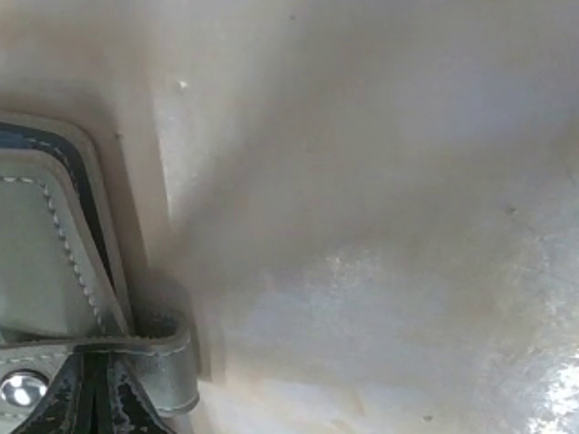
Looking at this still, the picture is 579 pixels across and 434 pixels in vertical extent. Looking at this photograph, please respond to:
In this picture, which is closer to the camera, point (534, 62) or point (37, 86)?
point (534, 62)

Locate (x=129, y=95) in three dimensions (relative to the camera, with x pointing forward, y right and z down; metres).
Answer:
(0.113, -0.023, -0.018)

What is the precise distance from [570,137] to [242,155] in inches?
1.63

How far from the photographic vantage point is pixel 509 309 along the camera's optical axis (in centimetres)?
11.6

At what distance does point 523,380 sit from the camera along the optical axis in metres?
0.125

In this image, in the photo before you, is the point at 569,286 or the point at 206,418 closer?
the point at 569,286

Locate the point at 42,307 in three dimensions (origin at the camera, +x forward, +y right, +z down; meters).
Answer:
(0.138, -0.045, 0.017)

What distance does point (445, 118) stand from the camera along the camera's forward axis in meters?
0.100

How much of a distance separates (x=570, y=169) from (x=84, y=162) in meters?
0.067

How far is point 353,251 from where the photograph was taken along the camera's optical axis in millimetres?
119

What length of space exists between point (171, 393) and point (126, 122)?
0.057m

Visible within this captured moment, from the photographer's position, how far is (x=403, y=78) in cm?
9.8

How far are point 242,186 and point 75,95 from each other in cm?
2.9

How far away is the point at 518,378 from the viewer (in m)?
0.125

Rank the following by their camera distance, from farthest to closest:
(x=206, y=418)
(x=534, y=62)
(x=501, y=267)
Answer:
(x=206, y=418)
(x=501, y=267)
(x=534, y=62)

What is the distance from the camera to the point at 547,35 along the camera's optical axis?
0.089 metres

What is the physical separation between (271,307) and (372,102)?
0.151ft

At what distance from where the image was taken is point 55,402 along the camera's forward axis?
108 millimetres

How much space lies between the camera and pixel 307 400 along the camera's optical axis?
14.9cm

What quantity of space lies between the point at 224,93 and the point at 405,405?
0.212 ft

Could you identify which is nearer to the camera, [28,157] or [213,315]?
[28,157]

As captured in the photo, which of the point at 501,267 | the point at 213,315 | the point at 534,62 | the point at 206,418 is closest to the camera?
the point at 534,62

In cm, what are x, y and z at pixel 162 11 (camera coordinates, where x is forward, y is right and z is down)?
(10.2, -1.7, -2.7)
